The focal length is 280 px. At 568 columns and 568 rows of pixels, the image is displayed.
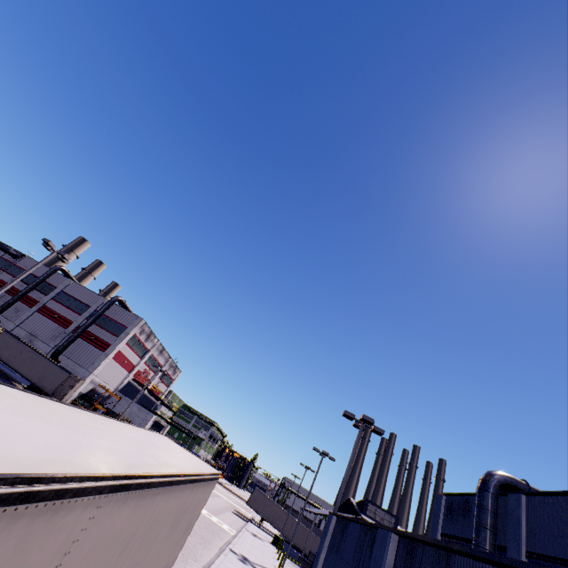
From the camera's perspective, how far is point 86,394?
41.1 meters

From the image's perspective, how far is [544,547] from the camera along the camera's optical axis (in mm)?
12008

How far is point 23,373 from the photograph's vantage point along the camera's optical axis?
32375 mm

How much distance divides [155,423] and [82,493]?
172 feet

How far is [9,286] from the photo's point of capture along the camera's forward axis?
1933cm

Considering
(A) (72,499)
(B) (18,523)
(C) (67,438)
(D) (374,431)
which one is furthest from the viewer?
(D) (374,431)

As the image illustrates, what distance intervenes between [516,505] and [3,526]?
65.9 ft

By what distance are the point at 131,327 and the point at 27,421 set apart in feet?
151

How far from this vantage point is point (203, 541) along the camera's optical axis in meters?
20.4

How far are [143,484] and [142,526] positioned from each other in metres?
1.51

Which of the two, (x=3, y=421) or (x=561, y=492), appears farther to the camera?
(x=561, y=492)

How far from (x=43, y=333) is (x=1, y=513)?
179 ft

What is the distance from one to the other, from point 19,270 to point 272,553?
59.6 metres

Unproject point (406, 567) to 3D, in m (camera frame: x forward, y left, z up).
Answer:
(5.96, -2.56, -5.95)

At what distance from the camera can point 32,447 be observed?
9.85 feet

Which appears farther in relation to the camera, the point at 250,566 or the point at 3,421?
the point at 250,566

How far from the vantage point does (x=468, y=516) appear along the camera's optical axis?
679 inches

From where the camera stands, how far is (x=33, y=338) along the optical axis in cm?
4316

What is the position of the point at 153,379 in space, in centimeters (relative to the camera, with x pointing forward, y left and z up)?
(5569, 2549, -1871)

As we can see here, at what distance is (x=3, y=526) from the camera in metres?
2.35

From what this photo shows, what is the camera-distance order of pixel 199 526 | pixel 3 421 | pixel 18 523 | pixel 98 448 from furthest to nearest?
pixel 199 526 > pixel 98 448 > pixel 3 421 > pixel 18 523

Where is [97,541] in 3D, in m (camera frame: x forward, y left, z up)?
(3.88, 2.55, -3.52)
